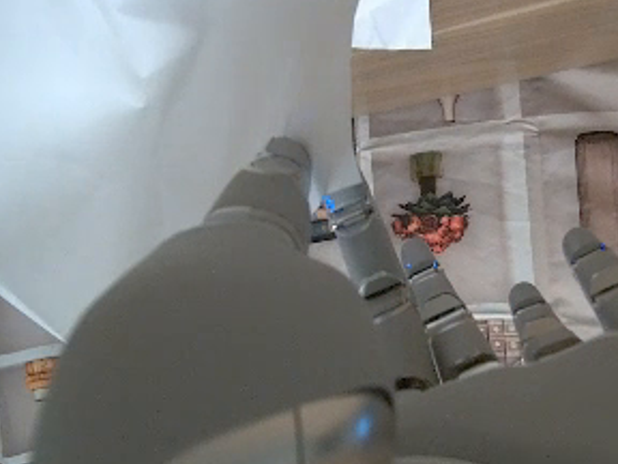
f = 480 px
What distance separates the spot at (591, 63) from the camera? 49.0 centimetres.
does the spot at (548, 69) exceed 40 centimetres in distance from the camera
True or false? True.
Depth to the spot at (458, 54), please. 44.8 centimetres.
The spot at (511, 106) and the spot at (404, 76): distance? 14.2 centimetres.
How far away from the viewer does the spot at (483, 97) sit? 54.4 centimetres.
